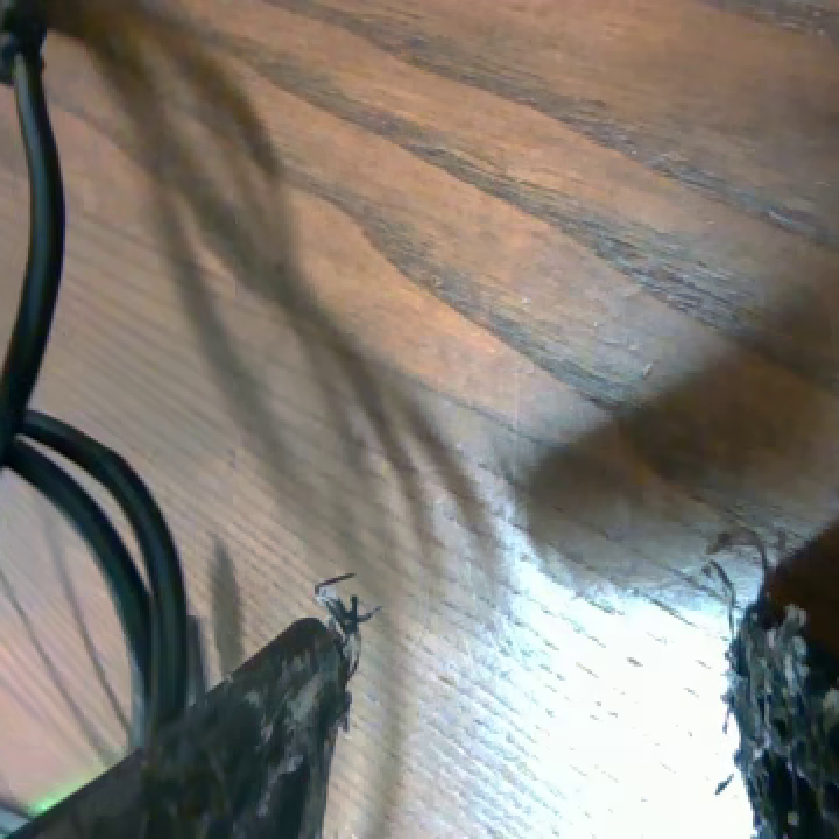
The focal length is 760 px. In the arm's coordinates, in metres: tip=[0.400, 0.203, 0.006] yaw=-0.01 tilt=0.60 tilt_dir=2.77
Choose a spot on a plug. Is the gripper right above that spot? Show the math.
Plug: pixel (1, 45)
Going straight down, the gripper lands at: (593, 631)
Error right in the picture: about -0.143 m
Error up in the picture: about 0.096 m
Picture right, in the arm's axes = (cos(yaw), sin(yaw)) = (cos(-0.01), sin(-0.01)) = (1.000, -0.010)
Picture up, in the arm's axes = (-sin(yaw), cos(yaw)) = (0.010, 1.000)
Move = error right * picture right + error up * picture up = -0.143 * (1.000, -0.010) + 0.096 * (0.010, 1.000) = (-0.142, 0.097) m
Target = tip + move = (0.400, 0.203) + (-0.142, 0.097) = (0.258, 0.300) m
Length of the move = sqrt((-0.142)^2 + 0.097^2) = 0.172 m
Lined up (within 0.02 m)? 0.172 >= 0.02, so no
